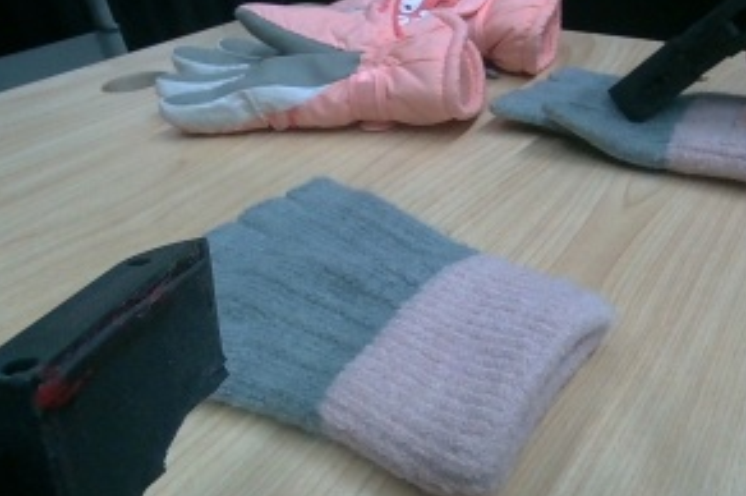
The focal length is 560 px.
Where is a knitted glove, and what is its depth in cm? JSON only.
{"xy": [407, 346], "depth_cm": 16.0}
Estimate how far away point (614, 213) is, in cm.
23.9
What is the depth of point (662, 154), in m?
0.259
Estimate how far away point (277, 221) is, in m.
0.229
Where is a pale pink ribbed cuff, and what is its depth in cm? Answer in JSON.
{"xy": [435, 405], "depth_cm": 14.2}
